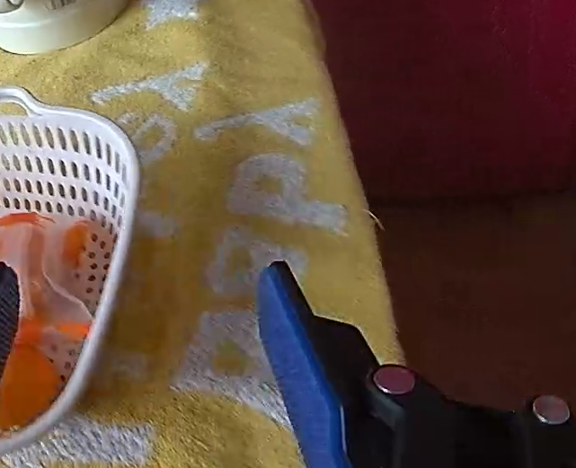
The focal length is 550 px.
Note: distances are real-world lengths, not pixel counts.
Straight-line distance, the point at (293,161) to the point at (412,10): 66.4 cm.
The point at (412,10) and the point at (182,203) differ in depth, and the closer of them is the point at (182,203).
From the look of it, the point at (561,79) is 96.5 cm from the camera.
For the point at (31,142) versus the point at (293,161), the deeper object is the point at (293,161).
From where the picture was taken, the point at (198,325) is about 26.2 cm away.
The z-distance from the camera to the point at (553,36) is 90.4 cm.
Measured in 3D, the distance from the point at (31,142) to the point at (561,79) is 101.1 cm.
